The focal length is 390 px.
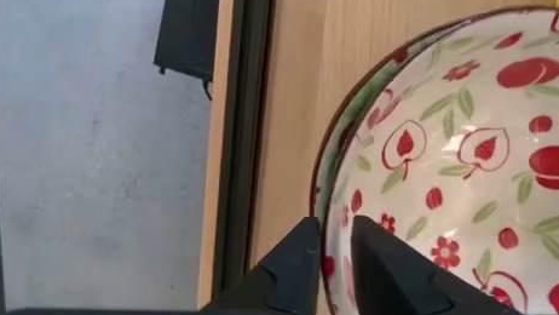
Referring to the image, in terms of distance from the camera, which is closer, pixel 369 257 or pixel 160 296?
pixel 369 257

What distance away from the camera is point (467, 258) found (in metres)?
0.136

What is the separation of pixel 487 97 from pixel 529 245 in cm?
5.6

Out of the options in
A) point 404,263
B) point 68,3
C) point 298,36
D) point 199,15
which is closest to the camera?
point 404,263

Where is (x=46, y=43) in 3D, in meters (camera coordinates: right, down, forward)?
(-0.720, -0.354, 1.252)

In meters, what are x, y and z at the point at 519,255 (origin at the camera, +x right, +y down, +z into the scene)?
(0.086, 0.035, 0.134)

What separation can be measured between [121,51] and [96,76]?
12.0 cm

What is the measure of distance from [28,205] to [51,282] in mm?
287

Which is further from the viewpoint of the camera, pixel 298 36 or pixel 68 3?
pixel 68 3

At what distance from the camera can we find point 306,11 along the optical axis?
0.231 metres

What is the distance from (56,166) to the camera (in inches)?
51.98

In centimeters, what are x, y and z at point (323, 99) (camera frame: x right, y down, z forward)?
(2.7, -3.5, 23.8)

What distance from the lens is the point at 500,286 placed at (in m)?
0.133

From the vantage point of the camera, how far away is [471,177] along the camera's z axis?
13.7cm

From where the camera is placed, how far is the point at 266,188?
0.852ft

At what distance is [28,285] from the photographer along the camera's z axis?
56.89 inches

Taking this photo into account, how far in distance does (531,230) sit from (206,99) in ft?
3.481

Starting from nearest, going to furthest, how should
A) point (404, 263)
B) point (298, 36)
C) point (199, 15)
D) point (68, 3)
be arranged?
1. point (404, 263)
2. point (298, 36)
3. point (199, 15)
4. point (68, 3)

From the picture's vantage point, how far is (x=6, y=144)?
4.471 ft

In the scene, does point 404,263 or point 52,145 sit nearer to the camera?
point 404,263

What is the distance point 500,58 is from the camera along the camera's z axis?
0.376ft

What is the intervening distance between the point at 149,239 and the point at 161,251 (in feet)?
0.180

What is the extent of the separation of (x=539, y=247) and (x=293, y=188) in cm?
14.8
